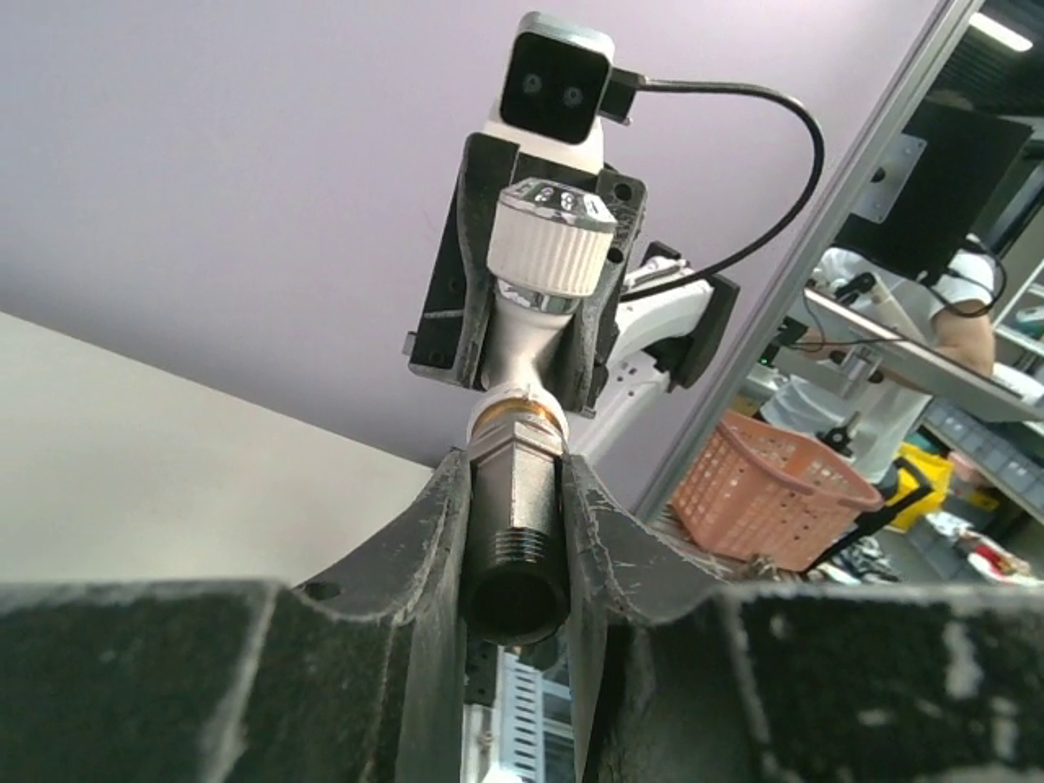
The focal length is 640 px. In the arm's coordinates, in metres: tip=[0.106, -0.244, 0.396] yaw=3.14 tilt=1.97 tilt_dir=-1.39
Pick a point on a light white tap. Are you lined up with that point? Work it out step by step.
Light white tap: at (530, 346)
Going straight down, the gripper lands at: (517, 471)
Gap right in the image ≈ 0.000 m
Gap up in the image ≈ 0.054 m
Image right, in the arm's axes = (cos(yaw), sin(yaw)) = (cos(3.14), sin(3.14)) = (-1.000, 0.002)
Image up, in the arm's axes = (-sin(yaw), cos(yaw)) = (-0.002, -1.000)
Move = gap right × image right + gap up × image up = 0.000 × (-1.000, 0.002) + 0.054 × (-0.002, -1.000) = (0.000, -0.054) m
New position = tip + move = (0.106, -0.244) + (0.000, -0.054) = (0.106, -0.298) m
Distance to move = √(0.000² + (-0.054)²) = 0.054 m
Lined up (within 0.02 m)? 0.054 ≥ 0.02, so no
